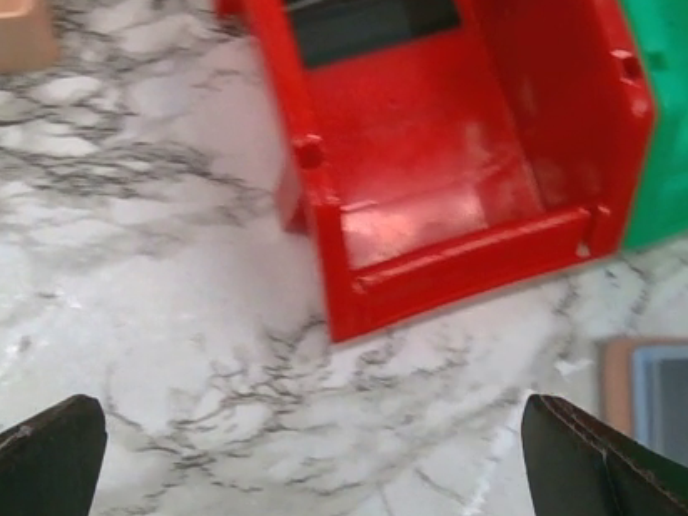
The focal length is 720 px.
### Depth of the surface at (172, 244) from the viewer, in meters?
0.285

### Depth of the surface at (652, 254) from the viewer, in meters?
0.319

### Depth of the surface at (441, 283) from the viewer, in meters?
0.264

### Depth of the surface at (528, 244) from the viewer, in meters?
0.266

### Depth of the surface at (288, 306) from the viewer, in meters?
0.288

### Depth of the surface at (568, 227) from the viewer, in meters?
0.268

